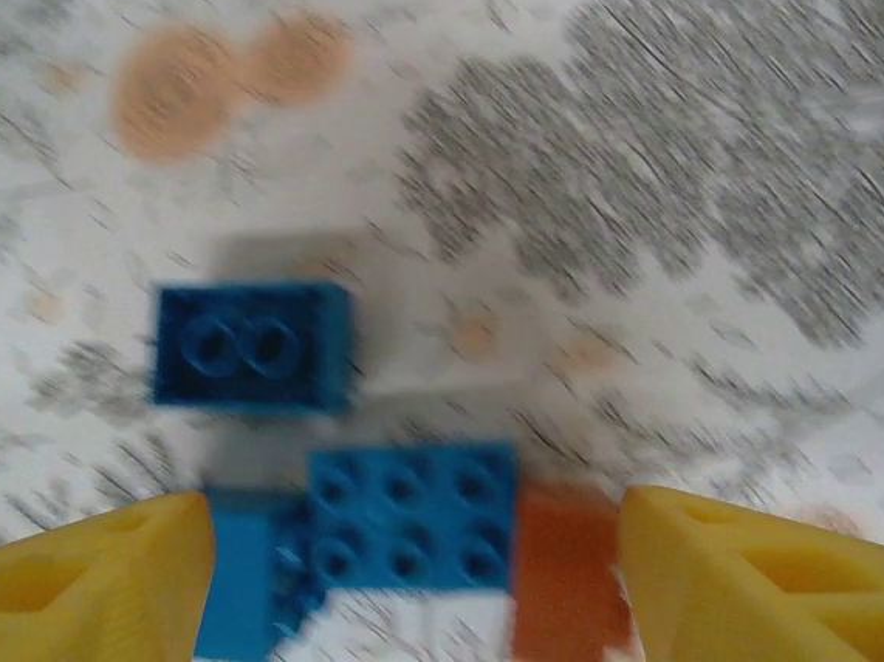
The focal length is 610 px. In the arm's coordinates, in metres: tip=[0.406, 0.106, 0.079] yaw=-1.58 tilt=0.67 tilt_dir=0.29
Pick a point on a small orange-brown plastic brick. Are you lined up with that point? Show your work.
Small orange-brown plastic brick: at (570, 614)
Spot straight below the gripper: (456, 486)
Error right in the picture ≈ 0.022 m
Error up in the picture ≈ -0.023 m
Picture right, in the arm's axes = (cos(yaw), sin(yaw)) = (cos(-1.58), sin(-1.58)) = (-0.009, -1.000)
Picture up, in the arm's axes = (-sin(yaw), cos(yaw)) = (1.000, -0.009)
Move = error right * picture right + error up * picture up = 0.022 * (-0.009, -1.000) + (-0.023) * (1.000, -0.009) = (-0.023, -0.022) m
New position = tip + move = (0.406, 0.106) + (-0.023, -0.022) = (0.383, 0.084) m
Length of the move = sqrt((-0.023)^2 + (-0.022)^2) = 0.032 m
Lined up (within 0.02 m)? 0.032 >= 0.02, so no
